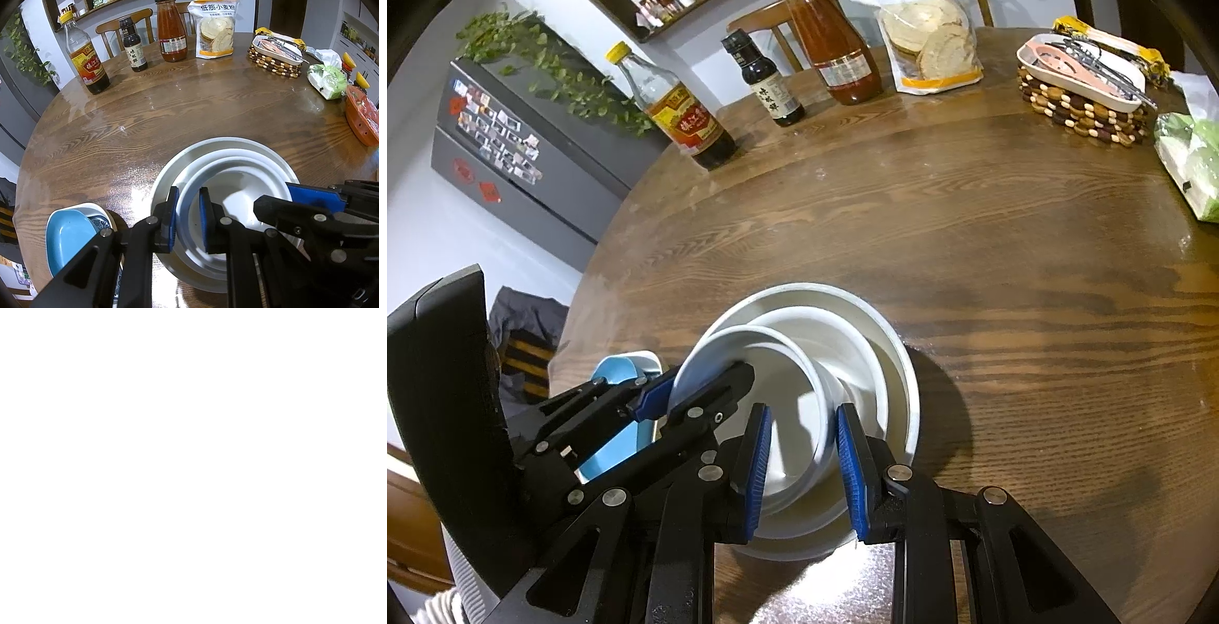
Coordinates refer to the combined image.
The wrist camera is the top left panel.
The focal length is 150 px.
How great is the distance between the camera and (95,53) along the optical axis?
0.246 metres

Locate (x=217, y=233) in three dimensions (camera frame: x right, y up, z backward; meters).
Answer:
(0.015, -0.043, -0.073)

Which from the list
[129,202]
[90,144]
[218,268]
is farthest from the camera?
[90,144]

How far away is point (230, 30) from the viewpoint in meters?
0.277

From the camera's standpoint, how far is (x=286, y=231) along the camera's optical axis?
6.1 cm

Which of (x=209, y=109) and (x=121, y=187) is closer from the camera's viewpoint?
(x=121, y=187)

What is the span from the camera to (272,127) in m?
0.217

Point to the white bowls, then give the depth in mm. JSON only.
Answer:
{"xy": [230, 189], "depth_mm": 132}

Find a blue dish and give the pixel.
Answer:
(67, 241)

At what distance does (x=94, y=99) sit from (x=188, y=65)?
10.00 inches

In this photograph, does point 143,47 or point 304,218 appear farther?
point 143,47

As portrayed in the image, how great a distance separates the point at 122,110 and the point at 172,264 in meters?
0.272

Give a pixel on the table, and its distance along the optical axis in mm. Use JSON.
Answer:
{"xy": [166, 110], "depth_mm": 254}

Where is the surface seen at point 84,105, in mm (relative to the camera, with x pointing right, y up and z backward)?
(-274, 127, -309)

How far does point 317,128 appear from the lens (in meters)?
0.208

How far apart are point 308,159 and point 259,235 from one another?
189 millimetres

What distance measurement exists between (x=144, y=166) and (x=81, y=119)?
223 millimetres

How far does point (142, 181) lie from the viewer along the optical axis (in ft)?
0.635

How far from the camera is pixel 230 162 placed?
108 mm

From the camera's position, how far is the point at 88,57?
0.764 feet
